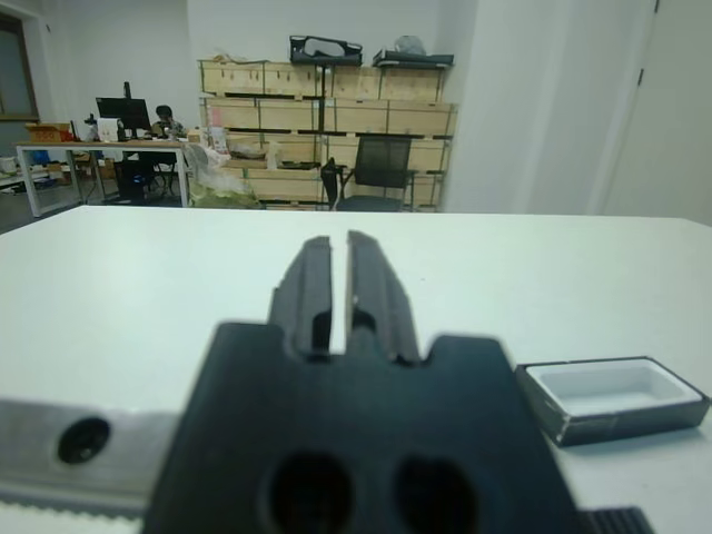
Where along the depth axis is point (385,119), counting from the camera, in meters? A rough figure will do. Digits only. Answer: 2.44
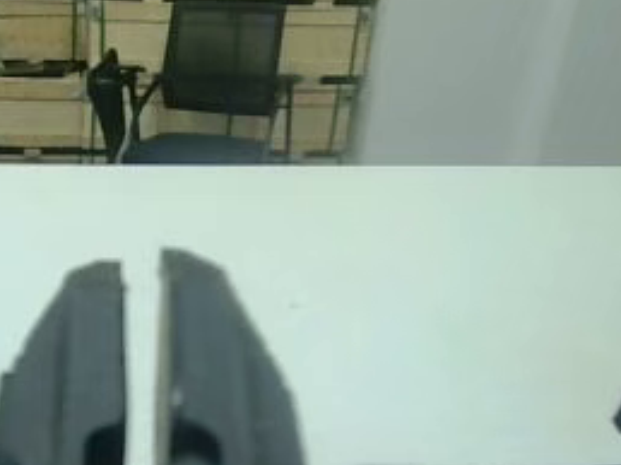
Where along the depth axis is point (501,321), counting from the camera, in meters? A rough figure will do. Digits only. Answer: 0.41
